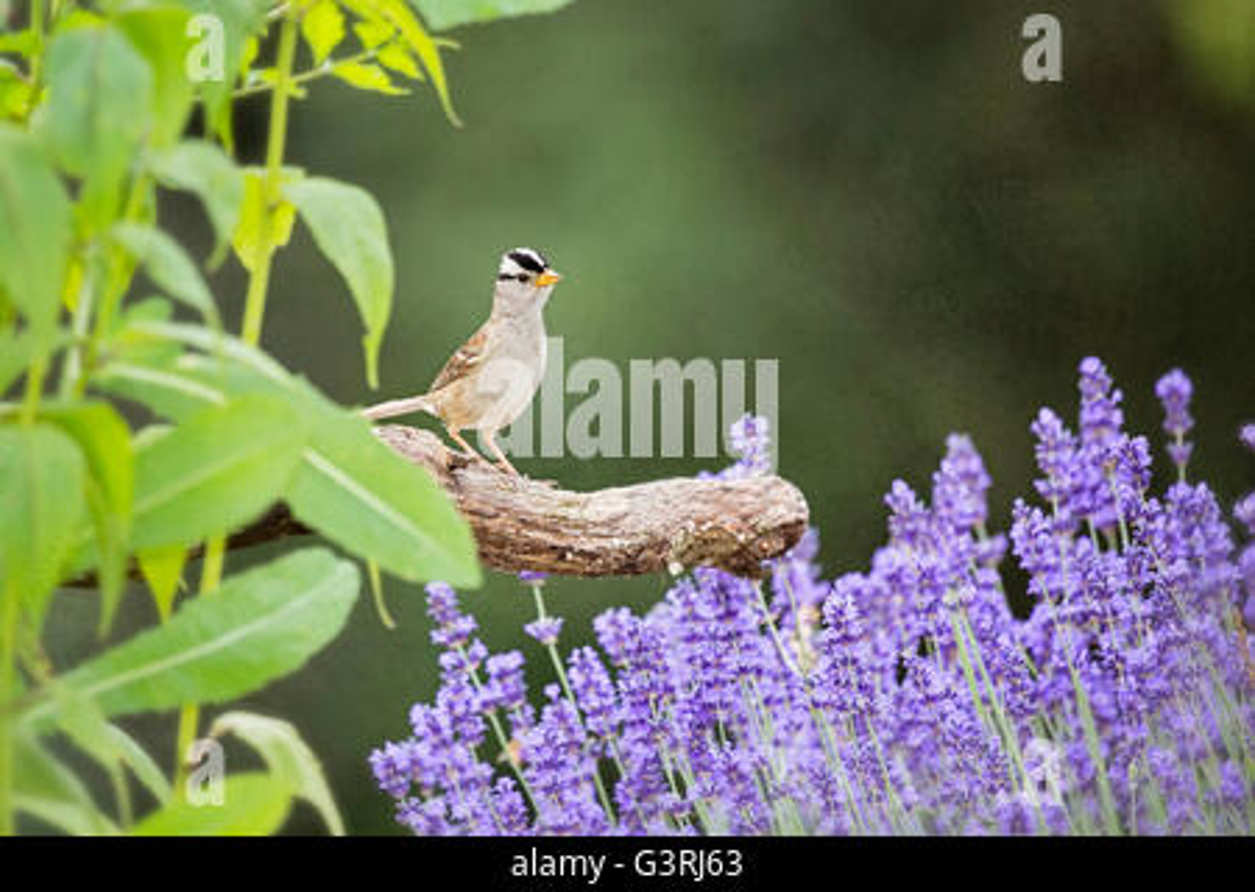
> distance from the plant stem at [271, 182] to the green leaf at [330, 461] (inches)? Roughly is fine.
Around 5 inches.
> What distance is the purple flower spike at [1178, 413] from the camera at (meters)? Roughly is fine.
Its depth is about 1.35 meters.
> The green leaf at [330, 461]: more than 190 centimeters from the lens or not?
no
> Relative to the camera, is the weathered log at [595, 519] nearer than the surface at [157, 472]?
no
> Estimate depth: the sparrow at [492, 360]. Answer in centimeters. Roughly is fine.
Estimated at 162 centimeters.
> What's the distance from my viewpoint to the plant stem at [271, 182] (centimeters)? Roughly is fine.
Around 103 centimeters.
